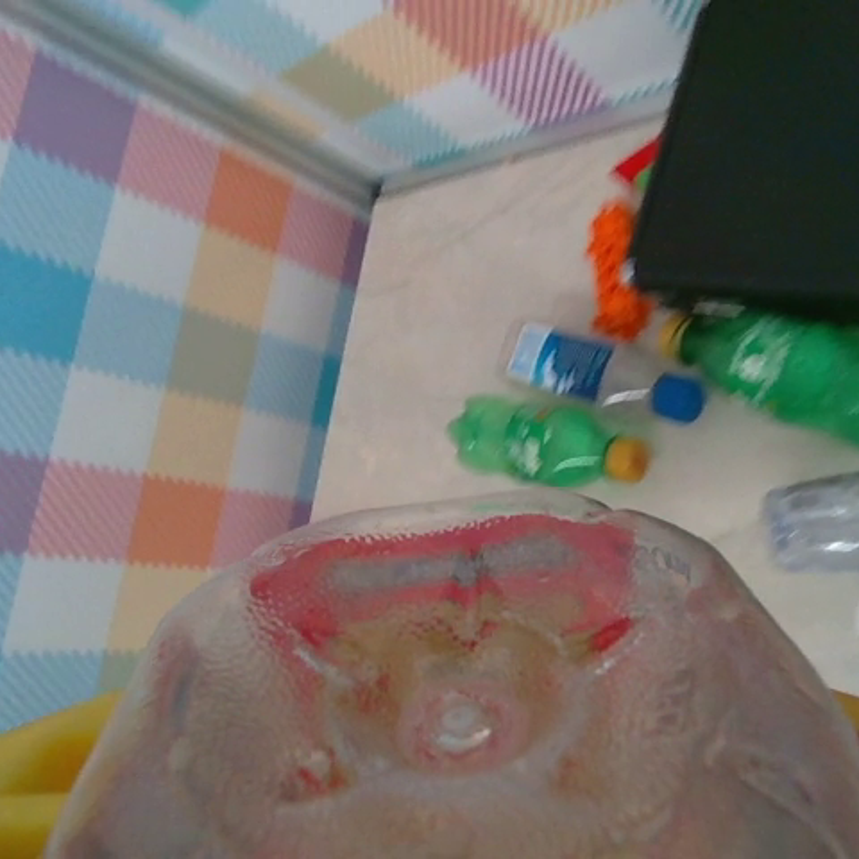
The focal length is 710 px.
**If the screen darkens row by row starting at the top, which of the yellow cap at pixel (625, 457) or the orange toy goes dark first?**
the orange toy

**If someone viewed this photo upside down, would the orange toy look higher than the yellow cap at pixel (625, 457) to them?**
no

